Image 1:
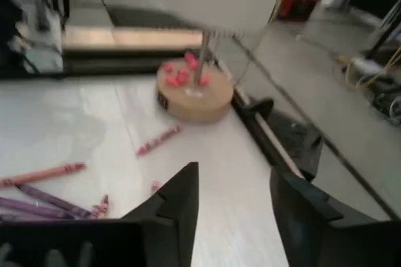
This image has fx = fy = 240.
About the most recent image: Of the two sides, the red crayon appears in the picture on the left.
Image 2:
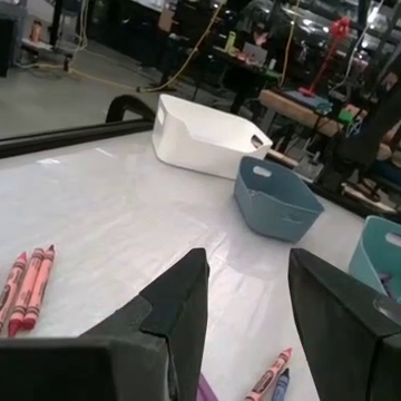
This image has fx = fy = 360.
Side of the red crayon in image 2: left.
